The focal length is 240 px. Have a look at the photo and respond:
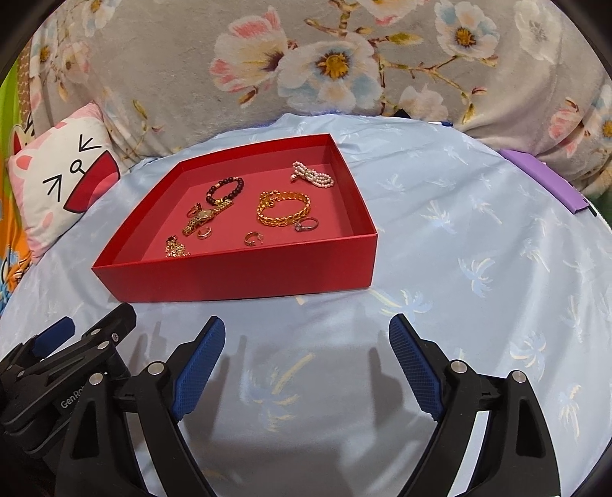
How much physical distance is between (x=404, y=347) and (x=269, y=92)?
0.539m

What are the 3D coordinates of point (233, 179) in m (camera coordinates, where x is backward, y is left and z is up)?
(-0.333, 0.111, 0.118)

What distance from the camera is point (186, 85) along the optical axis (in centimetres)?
38.2

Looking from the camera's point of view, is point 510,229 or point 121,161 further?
point 121,161

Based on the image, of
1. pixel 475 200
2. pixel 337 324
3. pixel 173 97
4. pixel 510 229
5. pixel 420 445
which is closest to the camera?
pixel 420 445

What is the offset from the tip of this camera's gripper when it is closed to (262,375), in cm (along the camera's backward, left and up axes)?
(-0.3, 2.9, -3.6)

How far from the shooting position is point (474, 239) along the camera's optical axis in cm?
19.8

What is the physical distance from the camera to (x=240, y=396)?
4.79 inches

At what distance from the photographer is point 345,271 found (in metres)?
0.158

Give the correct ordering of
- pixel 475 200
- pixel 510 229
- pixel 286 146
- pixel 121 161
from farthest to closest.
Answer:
pixel 121 161
pixel 286 146
pixel 475 200
pixel 510 229

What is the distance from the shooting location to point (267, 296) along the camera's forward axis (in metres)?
0.173

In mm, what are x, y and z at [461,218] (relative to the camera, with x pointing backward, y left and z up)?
(-223, -172, 44)

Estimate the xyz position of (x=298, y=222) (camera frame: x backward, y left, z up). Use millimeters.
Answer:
(-232, 9, 34)

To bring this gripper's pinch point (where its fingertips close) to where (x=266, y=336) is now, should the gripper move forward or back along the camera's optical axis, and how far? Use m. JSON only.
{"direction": "forward", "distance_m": 0.023}

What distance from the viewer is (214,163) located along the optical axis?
0.328 meters

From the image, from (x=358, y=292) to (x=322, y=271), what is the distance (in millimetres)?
35

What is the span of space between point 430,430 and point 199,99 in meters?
0.652

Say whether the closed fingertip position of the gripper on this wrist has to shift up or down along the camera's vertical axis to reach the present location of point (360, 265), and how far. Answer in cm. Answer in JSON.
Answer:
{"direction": "up", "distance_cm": 3.1}

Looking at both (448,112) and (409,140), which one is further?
(448,112)

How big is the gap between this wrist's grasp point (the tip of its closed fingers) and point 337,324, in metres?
0.032

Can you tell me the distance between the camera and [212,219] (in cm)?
26.6

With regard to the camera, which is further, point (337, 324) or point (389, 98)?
point (389, 98)

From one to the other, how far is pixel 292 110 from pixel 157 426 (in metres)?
0.571

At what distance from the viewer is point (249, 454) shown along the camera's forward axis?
0.094 meters

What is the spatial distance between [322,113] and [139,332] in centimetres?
53.3

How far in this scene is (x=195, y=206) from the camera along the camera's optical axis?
28.5cm

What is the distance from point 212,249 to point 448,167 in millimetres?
366
